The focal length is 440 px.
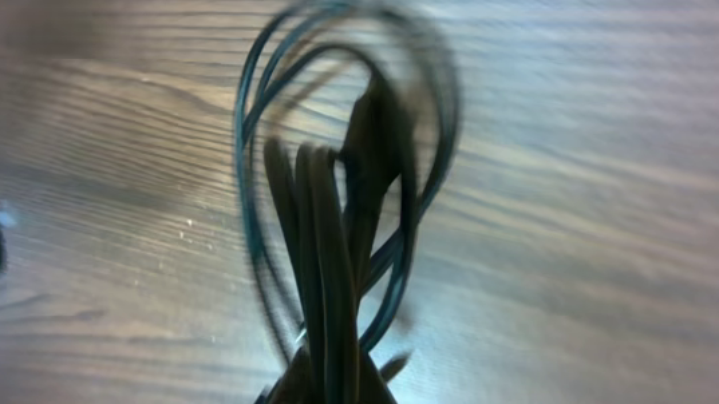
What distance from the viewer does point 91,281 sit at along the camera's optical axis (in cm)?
28.9

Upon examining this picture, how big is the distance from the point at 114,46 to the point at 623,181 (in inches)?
11.38

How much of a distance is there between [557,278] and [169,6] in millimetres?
262

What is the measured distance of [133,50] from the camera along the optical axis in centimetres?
24.9

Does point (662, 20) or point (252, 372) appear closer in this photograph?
point (662, 20)

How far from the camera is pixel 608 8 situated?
207mm

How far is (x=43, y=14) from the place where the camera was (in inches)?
9.96

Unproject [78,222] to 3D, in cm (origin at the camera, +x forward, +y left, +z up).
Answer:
(28.0, 18.7, -1.4)

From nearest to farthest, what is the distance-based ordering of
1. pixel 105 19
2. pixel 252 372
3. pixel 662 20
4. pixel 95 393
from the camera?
pixel 662 20 < pixel 105 19 < pixel 252 372 < pixel 95 393

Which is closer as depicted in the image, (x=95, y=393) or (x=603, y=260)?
(x=603, y=260)

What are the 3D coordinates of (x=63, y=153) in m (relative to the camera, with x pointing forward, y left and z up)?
(0.271, 0.189, 0.031)

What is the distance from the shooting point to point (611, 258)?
231mm

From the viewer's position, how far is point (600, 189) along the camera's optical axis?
8.84 inches

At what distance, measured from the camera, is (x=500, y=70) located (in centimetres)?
22.0

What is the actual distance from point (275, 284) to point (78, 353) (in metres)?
0.169

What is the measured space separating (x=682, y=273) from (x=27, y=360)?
1.426ft

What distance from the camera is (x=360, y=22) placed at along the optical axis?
0.226 m

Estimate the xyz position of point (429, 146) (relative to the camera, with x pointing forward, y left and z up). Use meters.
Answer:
(0.234, -0.037, 0.029)

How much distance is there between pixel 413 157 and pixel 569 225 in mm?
90

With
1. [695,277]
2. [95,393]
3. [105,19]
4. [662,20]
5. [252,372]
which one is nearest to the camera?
[662,20]

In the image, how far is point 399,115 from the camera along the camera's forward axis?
233 mm

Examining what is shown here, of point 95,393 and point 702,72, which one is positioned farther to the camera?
point 95,393

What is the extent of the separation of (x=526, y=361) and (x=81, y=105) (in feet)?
1.012
